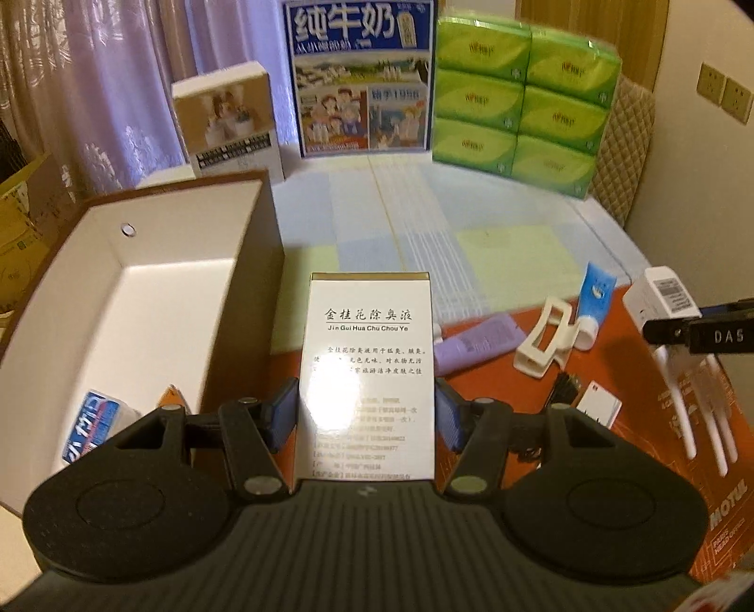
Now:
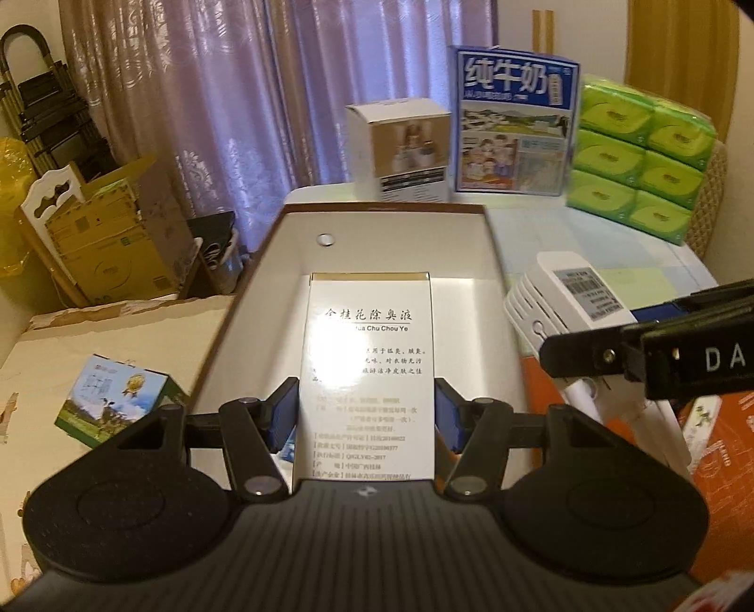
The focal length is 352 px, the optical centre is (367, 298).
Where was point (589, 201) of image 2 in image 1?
[460, 153]
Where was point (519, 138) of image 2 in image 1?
[366, 89]
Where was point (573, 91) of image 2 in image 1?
[431, 28]
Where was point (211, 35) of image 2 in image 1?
[105, 24]
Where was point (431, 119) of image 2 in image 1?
[242, 83]
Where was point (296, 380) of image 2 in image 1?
on the gripper
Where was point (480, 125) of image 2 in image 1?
[319, 81]
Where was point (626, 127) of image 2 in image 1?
[495, 61]
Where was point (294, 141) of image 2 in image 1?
hidden
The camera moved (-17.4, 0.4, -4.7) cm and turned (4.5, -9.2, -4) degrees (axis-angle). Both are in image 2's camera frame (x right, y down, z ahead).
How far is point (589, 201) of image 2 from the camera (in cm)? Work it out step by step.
Same point in image 1: (460, 153)
Lens distortion: too large to triangulate
Estimated depth ≈ 55.0 cm
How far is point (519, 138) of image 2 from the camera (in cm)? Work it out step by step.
Same point in image 1: (366, 89)
Lens distortion: too large to triangulate
Estimated depth ≈ 54.5 cm
